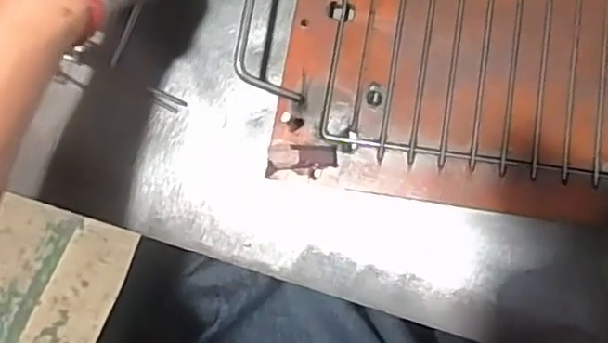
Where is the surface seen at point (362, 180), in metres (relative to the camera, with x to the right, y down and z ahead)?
(0.041, 0.005, 0.413)

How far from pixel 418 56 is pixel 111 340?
0.34m

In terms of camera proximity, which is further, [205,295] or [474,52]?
[205,295]

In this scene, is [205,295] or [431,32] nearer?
[431,32]

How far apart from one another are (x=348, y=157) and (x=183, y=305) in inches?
7.99

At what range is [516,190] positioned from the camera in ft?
1.29

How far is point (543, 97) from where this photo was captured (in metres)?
0.40

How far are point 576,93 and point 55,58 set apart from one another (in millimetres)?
313

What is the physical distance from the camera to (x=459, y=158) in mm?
403

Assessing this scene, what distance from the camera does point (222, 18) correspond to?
1.484 feet

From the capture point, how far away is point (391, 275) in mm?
415

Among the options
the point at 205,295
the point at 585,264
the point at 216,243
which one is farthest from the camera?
the point at 205,295

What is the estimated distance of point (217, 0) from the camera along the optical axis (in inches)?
17.91

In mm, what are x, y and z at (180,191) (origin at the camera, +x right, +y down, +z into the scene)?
(-80, 11, 444)

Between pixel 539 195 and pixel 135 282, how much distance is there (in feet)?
1.14

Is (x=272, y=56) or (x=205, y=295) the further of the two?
(x=205, y=295)

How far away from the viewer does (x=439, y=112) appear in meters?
0.41

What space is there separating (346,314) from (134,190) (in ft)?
0.62

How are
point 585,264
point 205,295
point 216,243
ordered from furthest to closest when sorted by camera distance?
point 205,295
point 216,243
point 585,264

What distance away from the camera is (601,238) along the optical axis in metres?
0.39

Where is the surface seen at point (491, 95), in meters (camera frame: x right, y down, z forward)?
(0.127, -0.051, 0.403)

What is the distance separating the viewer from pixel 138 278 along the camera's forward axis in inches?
22.35

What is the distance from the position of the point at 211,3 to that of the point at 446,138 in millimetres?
194
